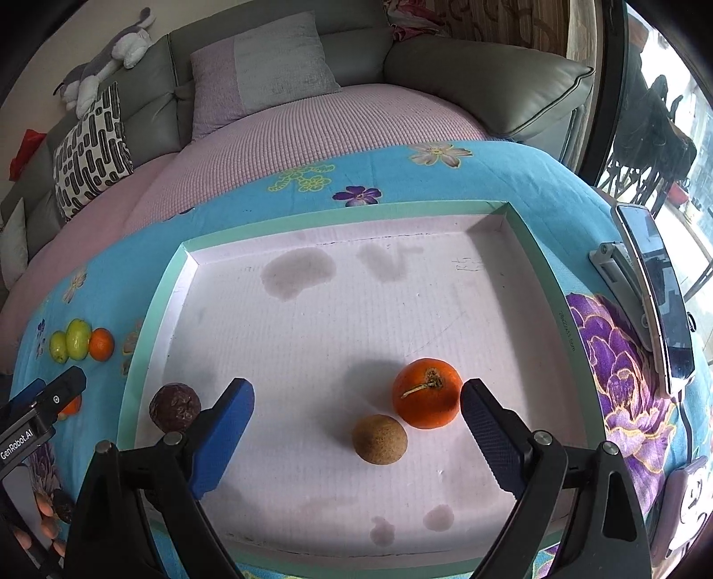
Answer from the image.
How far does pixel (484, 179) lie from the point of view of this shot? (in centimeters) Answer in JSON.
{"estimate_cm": 25.1}
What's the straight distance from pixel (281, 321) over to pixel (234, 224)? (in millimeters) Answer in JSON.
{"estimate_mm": 145}
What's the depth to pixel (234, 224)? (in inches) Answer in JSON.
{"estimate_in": 10.2}
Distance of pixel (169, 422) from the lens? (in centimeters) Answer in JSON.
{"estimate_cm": 12.5}
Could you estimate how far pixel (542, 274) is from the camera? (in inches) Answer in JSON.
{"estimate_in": 6.0}
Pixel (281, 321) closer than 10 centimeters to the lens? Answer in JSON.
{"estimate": false}
